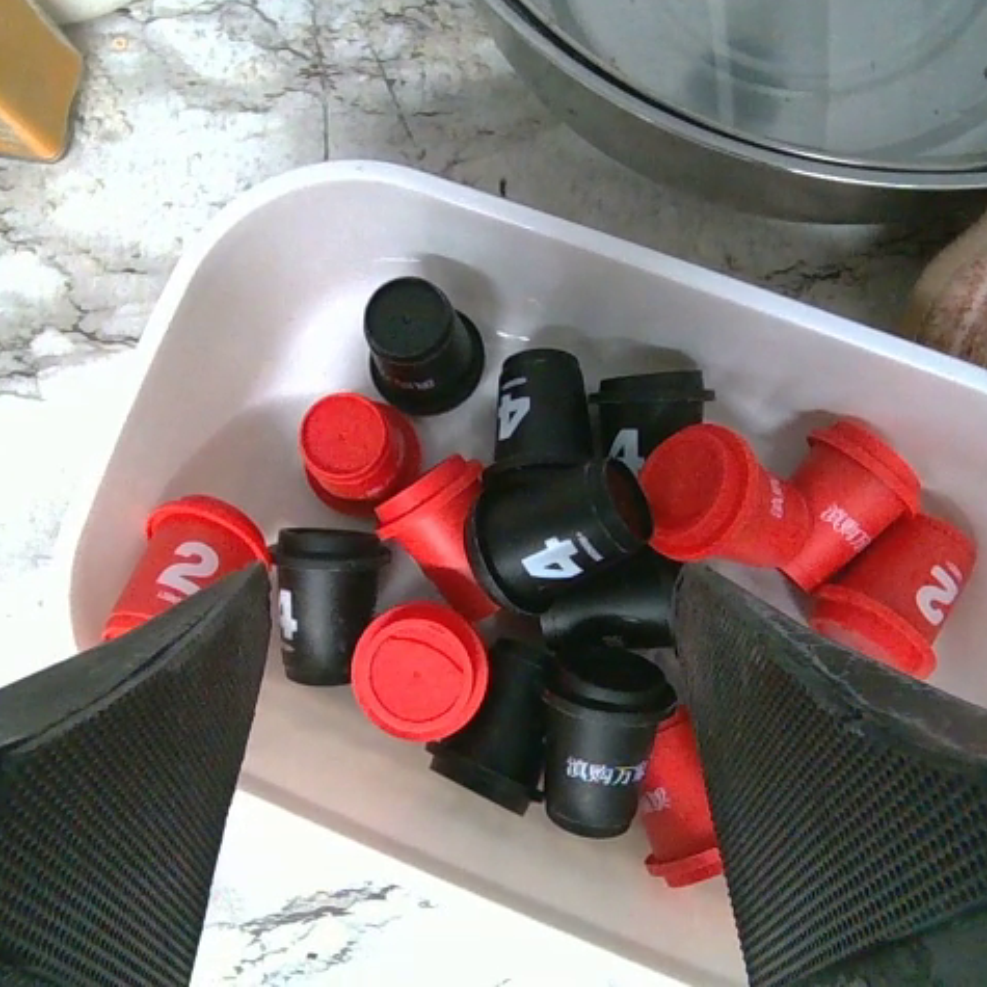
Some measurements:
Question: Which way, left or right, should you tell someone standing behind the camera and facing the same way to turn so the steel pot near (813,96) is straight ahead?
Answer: right

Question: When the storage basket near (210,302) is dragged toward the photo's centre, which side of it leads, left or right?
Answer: right

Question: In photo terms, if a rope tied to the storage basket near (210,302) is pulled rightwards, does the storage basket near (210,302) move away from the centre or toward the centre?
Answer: toward the centre

